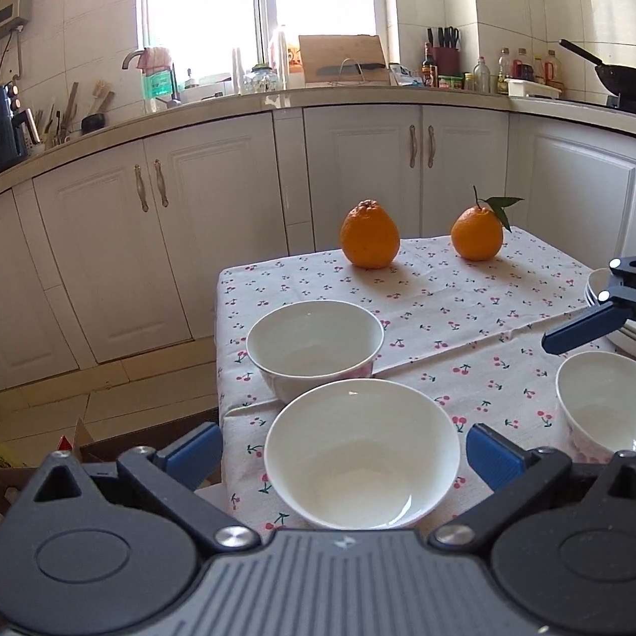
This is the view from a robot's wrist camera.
Is more or less of the plain white bowl at [615, 404] found on the photo's right half than on its left half?
More
I want a half-size crop that excludes the part of the plain white bowl at [615, 404]. Which half do I discard, left or right?
Right
